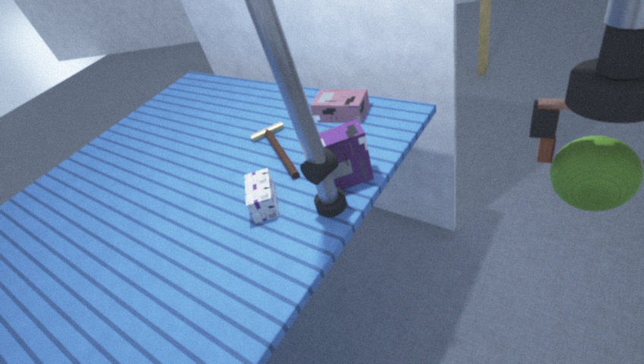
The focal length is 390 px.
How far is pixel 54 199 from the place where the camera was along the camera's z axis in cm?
129.0

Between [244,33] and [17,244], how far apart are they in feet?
3.635

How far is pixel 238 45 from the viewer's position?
1.699 m

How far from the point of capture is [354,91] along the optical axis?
47.84 inches

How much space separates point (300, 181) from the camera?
1.066 metres

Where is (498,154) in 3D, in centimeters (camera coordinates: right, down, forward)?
(92.9, -14.6, 202.6)

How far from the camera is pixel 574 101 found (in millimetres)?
372

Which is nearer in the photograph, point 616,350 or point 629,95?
point 629,95

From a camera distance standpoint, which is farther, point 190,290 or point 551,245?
point 551,245

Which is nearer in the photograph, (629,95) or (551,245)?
(629,95)

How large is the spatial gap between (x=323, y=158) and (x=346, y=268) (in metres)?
0.996

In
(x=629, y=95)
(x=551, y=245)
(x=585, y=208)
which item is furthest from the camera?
(x=551, y=245)

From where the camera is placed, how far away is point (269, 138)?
1212 mm

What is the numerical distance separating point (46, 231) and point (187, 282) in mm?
593

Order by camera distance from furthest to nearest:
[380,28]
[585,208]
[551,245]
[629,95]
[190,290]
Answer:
[551,245] → [380,28] → [190,290] → [585,208] → [629,95]

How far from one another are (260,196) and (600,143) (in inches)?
27.99

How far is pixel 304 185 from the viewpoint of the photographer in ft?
3.445

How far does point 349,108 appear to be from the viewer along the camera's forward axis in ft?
3.842

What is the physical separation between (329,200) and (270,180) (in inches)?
7.39

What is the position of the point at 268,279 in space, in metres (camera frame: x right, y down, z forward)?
(-0.118, 0.216, 0.853)

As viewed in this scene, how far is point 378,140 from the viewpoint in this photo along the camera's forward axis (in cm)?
111.7

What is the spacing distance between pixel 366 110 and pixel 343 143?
351mm

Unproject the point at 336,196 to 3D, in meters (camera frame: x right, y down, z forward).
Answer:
(0.036, 0.036, 0.931)
